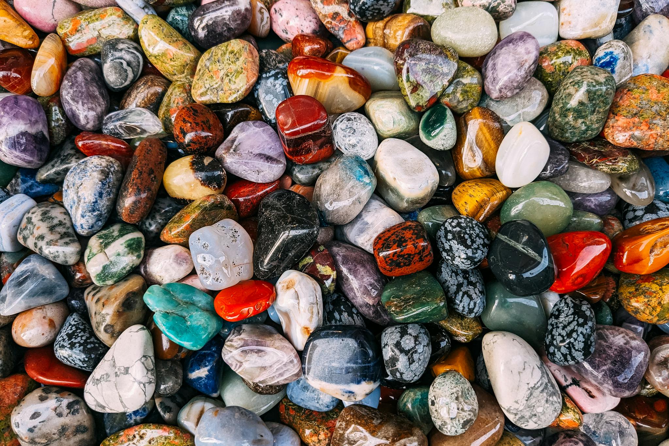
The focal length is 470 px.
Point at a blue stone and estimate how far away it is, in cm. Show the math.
Position in the image: (342, 361)
Opposite edges: (306, 343), (380, 380)
Apparent size = sqrt((380 - 306)**2 + (380 - 343)**2) = 83 px
Physical size ~ 2.2 cm
Distance from the camera = focal length * physical size / apparent size = 470 * 2.2 / 83 = 12.5 cm
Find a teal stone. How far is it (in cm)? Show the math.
Position in the image: (183, 313)
Opposite edges: (148, 288), (214, 336)
Apparent size = sqrt((214 - 148)**2 + (336 - 288)**2) = 82 px
Physical size ~ 2.2 cm
Distance from the camera = focal length * physical size / apparent size = 470 * 2.2 / 82 = 12.6 cm
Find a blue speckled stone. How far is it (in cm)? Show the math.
Position in the image: (91, 192)
Opposite edges: (79, 234), (102, 156)
Apparent size = sqrt((102 - 79)**2 + (234 - 156)**2) = 81 px
Physical size ~ 2.4 cm
Distance from the camera = focal length * physical size / apparent size = 470 * 2.4 / 81 = 13.9 cm
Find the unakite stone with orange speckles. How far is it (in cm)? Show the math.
Position in the image: (95, 29)
Opposite edges: (60, 37), (134, 21)
Apparent size = sqrt((134 - 60)**2 + (37 - 21)**2) = 76 px
Physical size ~ 2.5 cm
Distance from the camera = focal length * physical size / apparent size = 470 * 2.5 / 76 = 15.5 cm
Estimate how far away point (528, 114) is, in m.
0.14
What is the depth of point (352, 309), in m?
0.13
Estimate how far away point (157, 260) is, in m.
0.13
